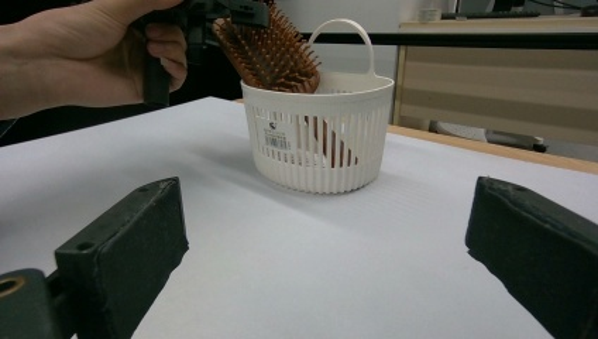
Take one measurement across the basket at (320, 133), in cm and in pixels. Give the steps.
Actual size ≈ 14.3 cm
Edge pixels: (248, 120), (391, 97)
Size in pixels = √((391 - 248)² + (120 - 97)²) = 145 px
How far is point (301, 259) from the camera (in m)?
0.227
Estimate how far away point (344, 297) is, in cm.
19.5
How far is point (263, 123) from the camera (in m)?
0.297
